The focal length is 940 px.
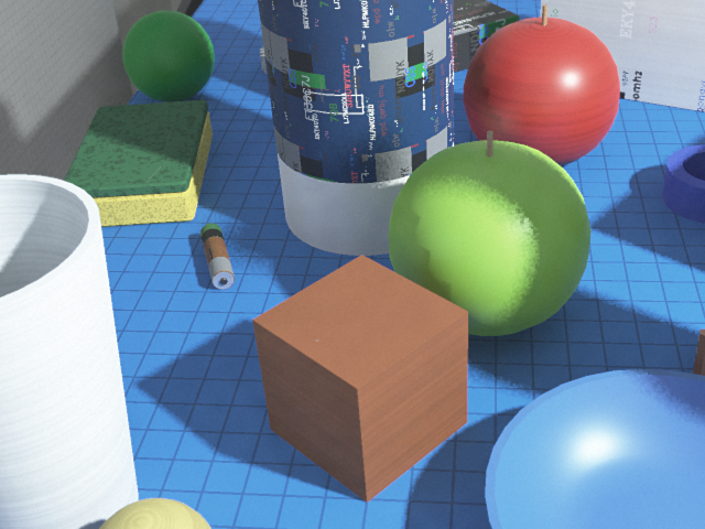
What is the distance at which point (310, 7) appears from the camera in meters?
0.388

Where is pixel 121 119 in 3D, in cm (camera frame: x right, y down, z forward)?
(-13.1, -8.2, 54.0)

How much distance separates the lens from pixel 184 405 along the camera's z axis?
376 millimetres

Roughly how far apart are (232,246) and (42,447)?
203 mm

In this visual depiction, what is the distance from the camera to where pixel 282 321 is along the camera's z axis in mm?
329

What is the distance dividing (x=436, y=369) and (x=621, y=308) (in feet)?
0.396

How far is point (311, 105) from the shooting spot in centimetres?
41.5

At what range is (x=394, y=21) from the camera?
39.0 centimetres

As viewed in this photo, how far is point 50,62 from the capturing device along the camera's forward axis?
119.8 cm

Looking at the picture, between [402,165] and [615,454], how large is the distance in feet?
0.546

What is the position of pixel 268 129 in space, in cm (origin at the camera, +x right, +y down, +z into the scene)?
(-5.1, -8.2, 57.3)

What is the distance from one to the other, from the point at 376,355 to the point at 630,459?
99 millimetres

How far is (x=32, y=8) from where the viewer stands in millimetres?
1151

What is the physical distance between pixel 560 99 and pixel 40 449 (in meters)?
0.299

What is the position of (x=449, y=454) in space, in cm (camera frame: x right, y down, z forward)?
(3.6, 7.0, 34.3)

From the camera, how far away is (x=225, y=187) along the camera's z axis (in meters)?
0.517

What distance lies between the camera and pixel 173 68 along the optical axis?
57.8cm

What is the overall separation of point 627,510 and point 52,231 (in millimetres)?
209
